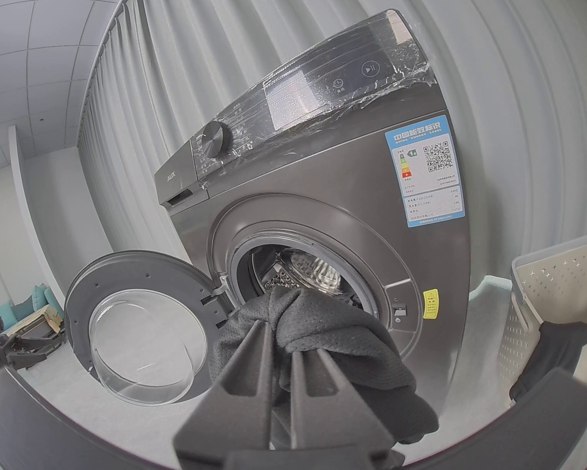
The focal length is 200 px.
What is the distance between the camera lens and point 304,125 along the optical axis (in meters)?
0.211

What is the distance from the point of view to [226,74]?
28.51 inches

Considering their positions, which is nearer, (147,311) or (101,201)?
(147,311)

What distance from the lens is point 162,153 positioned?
1.095m

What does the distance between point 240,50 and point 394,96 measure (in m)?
0.892

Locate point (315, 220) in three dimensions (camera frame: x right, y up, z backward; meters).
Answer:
(0.031, 0.021, -0.280)

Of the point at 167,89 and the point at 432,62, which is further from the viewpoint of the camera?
the point at 167,89

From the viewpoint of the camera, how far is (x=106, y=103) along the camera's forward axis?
4.201ft

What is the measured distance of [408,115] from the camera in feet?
0.542

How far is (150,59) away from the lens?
2.712 feet

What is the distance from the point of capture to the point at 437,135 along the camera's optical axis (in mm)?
161

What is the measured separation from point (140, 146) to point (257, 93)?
1.577 meters

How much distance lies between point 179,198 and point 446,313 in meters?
0.543

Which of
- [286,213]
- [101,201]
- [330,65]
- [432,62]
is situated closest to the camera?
[432,62]

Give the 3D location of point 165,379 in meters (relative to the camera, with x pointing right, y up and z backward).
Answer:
(-0.338, -0.409, -0.418)

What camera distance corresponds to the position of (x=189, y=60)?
2.458 feet

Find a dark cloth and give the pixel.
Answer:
[554,353]

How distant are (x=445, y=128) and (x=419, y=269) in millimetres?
166
